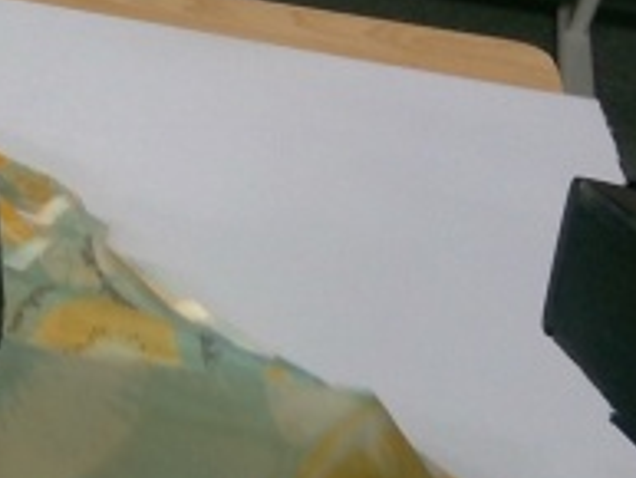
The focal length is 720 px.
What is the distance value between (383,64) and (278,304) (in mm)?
180

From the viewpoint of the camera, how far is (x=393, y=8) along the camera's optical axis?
1.759m

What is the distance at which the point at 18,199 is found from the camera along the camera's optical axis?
9.63 inches

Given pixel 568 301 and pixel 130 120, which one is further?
pixel 130 120

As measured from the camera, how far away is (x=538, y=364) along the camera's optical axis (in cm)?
27.4

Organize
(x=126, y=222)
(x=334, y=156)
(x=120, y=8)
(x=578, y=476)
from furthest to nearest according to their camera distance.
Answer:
(x=120, y=8)
(x=334, y=156)
(x=126, y=222)
(x=578, y=476)

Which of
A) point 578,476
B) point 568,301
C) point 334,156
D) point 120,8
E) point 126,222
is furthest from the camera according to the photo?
point 120,8

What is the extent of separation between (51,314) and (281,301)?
9.8 centimetres

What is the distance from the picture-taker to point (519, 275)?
0.994 ft

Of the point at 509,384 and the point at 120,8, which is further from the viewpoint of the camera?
the point at 120,8

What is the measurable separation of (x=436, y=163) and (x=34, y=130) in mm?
192

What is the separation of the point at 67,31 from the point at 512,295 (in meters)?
0.274

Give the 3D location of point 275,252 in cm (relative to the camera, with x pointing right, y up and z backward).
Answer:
(-1.8, -0.5, -29.4)

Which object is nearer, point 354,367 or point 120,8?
point 354,367

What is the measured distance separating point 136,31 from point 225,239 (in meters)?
0.169

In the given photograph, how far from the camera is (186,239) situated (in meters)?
0.293

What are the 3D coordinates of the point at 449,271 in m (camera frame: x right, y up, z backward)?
(0.051, -0.013, -0.299)

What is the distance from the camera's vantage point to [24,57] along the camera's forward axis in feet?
1.204

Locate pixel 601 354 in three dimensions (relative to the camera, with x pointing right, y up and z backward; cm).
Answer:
(3.4, -1.4, -9.5)

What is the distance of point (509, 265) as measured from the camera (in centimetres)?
30.6

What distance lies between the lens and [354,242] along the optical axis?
0.304m

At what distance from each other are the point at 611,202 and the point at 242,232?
0.218 meters

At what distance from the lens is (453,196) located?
0.332m
